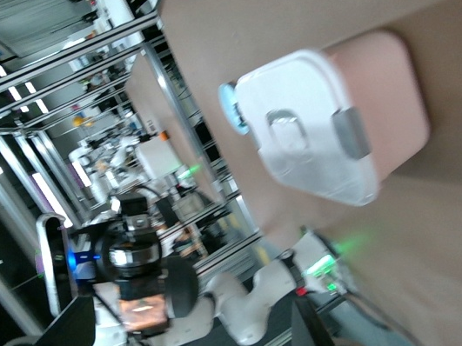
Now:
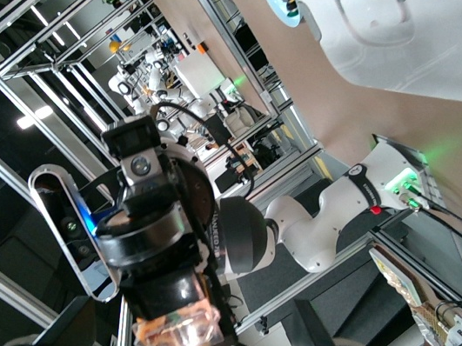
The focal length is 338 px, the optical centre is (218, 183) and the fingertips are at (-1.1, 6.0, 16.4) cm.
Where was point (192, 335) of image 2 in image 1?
[149, 316]
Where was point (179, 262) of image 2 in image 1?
[151, 271]
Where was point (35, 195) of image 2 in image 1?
[41, 232]
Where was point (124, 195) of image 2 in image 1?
[127, 234]
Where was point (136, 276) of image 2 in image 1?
[129, 275]
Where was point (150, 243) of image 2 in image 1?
[139, 259]
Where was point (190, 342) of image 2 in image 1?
[146, 319]
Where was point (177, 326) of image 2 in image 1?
[142, 308]
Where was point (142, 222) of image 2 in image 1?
[138, 248]
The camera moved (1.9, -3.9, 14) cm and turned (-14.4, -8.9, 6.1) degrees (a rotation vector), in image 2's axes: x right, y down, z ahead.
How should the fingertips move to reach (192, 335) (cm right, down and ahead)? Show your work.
Same point in image 1: (149, 316)
Lens distortion: small
Without the rotation = (149, 316) rotated by (14.4, 8.9, -6.1) degrees = (214, 227)
Disparity in y = 227 - 335 = -108 px
Pixels from centre = 227 - 183 = 44 px
Depth = (focal length * move down - pixels from centre * move ahead) / disparity = (338 * (-3.9) - 44 * 14) / (-108) = (-1318.2 - 616) / (-108) = -1934.2 / (-108) = 17.9 cm
Right of the camera = (x - centre x) * depth / focal length = (192 - 218) * 17.9 / 338 = -1.4 cm
Down from the camera = (y - centre y) * depth / focal length = (335 - 183) * 17.9 / 338 = 8.0 cm
Offset = (right, down, depth) - fingertips = (-1.4, 8.0, 17.9) - (-1.1, 6.0, 16.4) = (-0.3, 2.0, 1.5) cm
Would closing now pinch that exact spot? no
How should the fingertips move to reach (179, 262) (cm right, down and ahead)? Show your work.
Same point in image 1: (151, 271)
Lens distortion: small
Without the rotation = (151, 271) rotated by (14.4, 8.9, -6.1) degrees = (211, 187)
Disparity in y = 187 - 262 = -75 px
Pixels from centre = 187 - 183 = 4 px
Depth = (focal length * move down - pixels from centre * move ahead) / disparity = (338 * (-3.9) - 4 * 14) / (-75) = (-1318.2 - 56) / (-75) = -1374.2 / (-75) = 18.3 cm
Right of the camera = (x - centre x) * depth / focal length = (179 - 218) * 18.3 / 338 = -2.1 cm
Down from the camera = (y - centre y) * depth / focal length = (262 - 183) * 18.3 / 338 = 4.3 cm
Offset = (right, down, depth) - fingertips = (-2.1, 4.3, 18.3) - (-1.1, 6.0, 16.4) = (-1.0, -1.7, 1.9) cm
Would closing now pinch that exact spot? no
